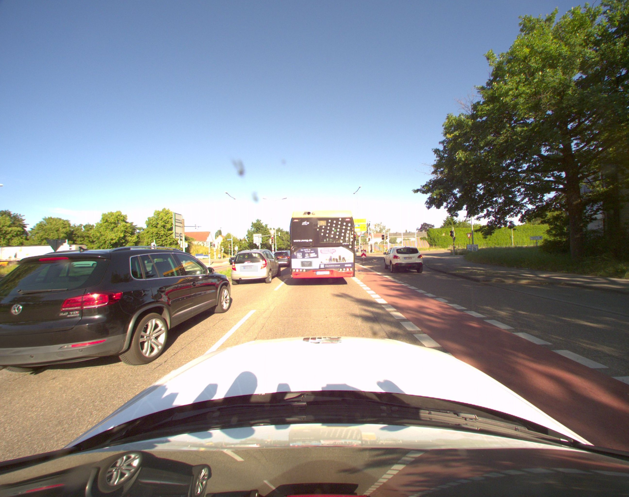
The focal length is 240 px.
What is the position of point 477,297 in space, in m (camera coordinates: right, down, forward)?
(4.76, 1.48, 7.05)

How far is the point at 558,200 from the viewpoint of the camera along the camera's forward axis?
1531cm

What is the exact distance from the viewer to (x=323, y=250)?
30.8 feet

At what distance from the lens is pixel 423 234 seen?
242 feet

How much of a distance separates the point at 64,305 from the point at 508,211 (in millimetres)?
20517

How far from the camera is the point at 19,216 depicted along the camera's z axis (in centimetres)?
6073

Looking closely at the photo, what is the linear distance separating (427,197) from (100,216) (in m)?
78.8

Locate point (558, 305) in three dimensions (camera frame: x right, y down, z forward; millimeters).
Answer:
(6174, 1471, 6052)

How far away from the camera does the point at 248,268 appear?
10.5 metres

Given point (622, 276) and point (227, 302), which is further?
point (622, 276)

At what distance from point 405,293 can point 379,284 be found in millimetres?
1960

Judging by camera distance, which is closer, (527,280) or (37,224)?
(527,280)

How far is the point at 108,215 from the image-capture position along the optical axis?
55.6 metres

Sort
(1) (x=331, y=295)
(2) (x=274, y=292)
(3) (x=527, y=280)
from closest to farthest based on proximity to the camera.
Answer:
(1) (x=331, y=295)
(2) (x=274, y=292)
(3) (x=527, y=280)

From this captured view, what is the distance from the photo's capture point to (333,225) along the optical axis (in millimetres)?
9024

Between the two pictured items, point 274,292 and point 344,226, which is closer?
point 274,292

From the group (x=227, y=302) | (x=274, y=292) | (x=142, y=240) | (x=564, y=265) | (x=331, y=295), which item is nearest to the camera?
(x=227, y=302)

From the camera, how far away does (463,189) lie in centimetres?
1468

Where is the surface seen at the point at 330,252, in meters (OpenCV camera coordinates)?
(0.45, 0.21, 9.20)

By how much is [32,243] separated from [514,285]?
82.8m

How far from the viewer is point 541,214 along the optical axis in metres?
16.2

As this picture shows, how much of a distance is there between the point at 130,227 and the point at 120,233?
3.30 m

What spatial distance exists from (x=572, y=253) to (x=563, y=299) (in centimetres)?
747
